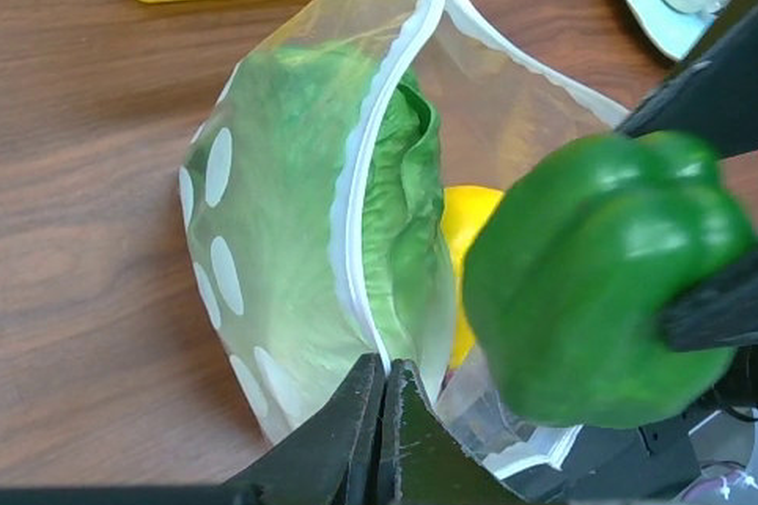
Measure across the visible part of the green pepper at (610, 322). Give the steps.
Physical size ≈ 7.9 cm
Edge pixels: (610, 134), (610, 427)
Size in pixels = 427 - 134 = 293 px
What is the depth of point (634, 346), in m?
0.152
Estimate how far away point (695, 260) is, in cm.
14.1
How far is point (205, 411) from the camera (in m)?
0.358
